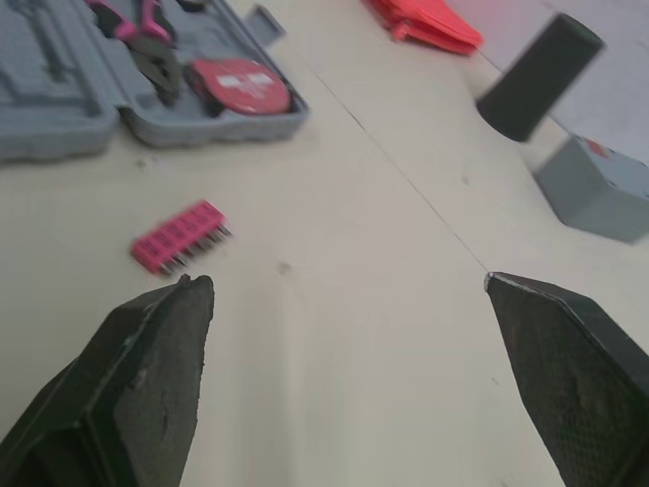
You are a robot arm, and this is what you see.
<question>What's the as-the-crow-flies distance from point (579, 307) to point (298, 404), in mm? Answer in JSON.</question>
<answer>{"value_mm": 130}</answer>
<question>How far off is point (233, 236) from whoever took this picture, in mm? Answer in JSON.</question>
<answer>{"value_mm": 213}</answer>
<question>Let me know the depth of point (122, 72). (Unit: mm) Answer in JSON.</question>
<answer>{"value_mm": 225}</answer>
